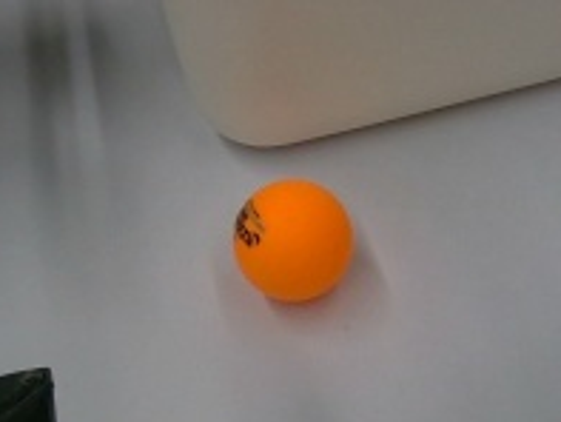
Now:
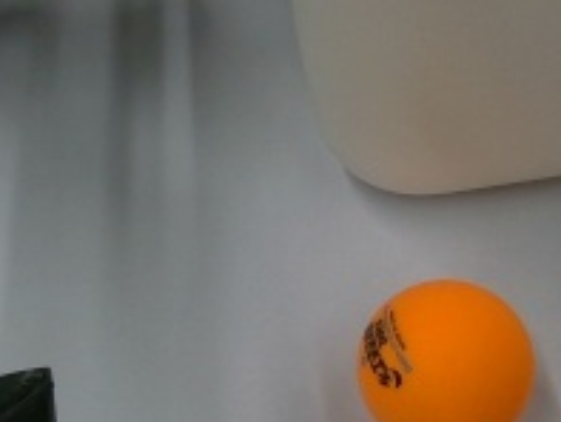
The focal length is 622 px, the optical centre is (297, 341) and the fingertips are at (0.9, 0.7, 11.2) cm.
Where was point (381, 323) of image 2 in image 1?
[244, 209]
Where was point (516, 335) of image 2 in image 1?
[339, 212]
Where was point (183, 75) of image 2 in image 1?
[88, 84]
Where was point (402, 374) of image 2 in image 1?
[260, 235]
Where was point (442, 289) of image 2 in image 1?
[287, 183]
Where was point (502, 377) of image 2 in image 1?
[330, 238]
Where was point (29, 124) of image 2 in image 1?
out of view
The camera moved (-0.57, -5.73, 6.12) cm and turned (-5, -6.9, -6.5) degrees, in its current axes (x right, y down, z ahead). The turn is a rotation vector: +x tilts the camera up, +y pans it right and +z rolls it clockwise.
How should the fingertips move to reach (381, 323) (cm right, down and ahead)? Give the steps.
Same point in image 1: (244, 209)
Lens distortion: small
Corrected for the turn = (244, 209) rotated by (5, 6.9, 6.5) degrees = (337, 150)
Disparity in y = 150 - 323 = -173 px
Pixels from centre = 150 - 341 = -191 px
Depth = (focal length * move down - pixels from centre * move ahead) / disparity = (622 * (-5.73) - (-191) * 6.12) / (-173) = (-3564.06 - (-1168.92)) / (-173) = -2395.14 / (-173) = 13.8 cm
Right of the camera = (x - centre x) * depth / focal length = (381 - 297) * 13.8 / 622 = 1.9 cm
Down from the camera = (y - centre y) * depth / focal length = (323 - 341) * 13.8 / 622 = -0.4 cm
From the fingertips = (right, down, depth) - fingertips = (1.9, -0.4, 13.8) - (0.9, 0.7, 11.2) = (1.0, -1.1, 2.6) cm
If I closed now, would that point be between the fingertips? no
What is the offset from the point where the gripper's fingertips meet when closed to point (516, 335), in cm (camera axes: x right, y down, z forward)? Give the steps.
Same point in image 1: (339, 212)
Lens distortion: small
Corrected for the turn = (339, 212) rotated by (5, 6.9, 6.5) degrees = (435, 162)
Disparity in y = 162 - 335 = -173 px
Pixels from centre = 162 - 341 = -179 px
Depth = (focal length * move down - pixels from centre * move ahead) / disparity = (622 * (-5.73) - (-179) * 6.12) / (-173) = (-3564.06 - (-1095.48)) / (-173) = -2468.58 / (-173) = 14.3 cm
Right of the camera = (x - centre x) * depth / focal length = (516 - 297) * 14.3 / 622 = 5.0 cm
Down from the camera = (y - centre y) * depth / focal length = (335 - 341) * 14.3 / 622 = -0.1 cm
From the fingertips = (right, down, depth) - fingertips = (5.0, -0.1, 14.3) - (0.9, 0.7, 11.2) = (4.1, -0.8, 3.1) cm
If I closed now, would that point be between the fingertips? no
